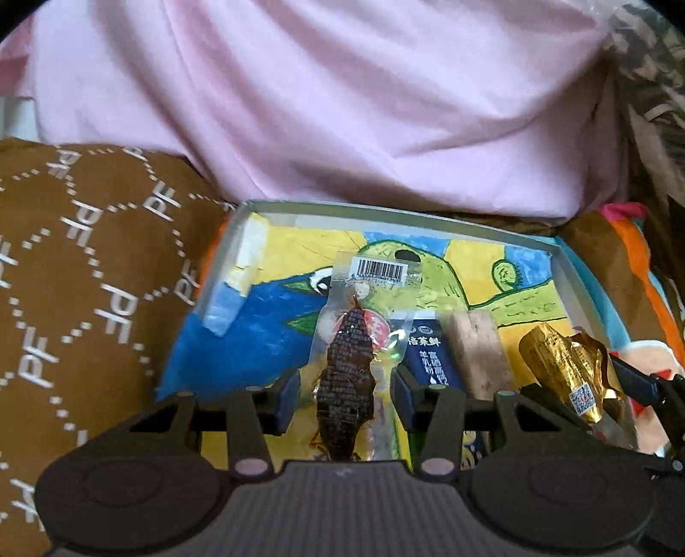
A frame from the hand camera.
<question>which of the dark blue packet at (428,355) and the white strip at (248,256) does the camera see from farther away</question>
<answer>The white strip is the farther one.</answer>
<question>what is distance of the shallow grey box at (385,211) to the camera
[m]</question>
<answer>Roughly 0.296 m.</answer>
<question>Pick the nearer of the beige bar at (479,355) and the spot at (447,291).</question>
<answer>The beige bar at (479,355) is closer.</answer>
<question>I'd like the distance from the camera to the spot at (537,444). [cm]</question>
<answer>Roughly 6.0 cm.</answer>
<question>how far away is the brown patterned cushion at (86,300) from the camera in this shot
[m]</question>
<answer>The depth is 0.154 m.</answer>
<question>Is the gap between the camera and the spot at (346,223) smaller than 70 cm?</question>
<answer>yes</answer>
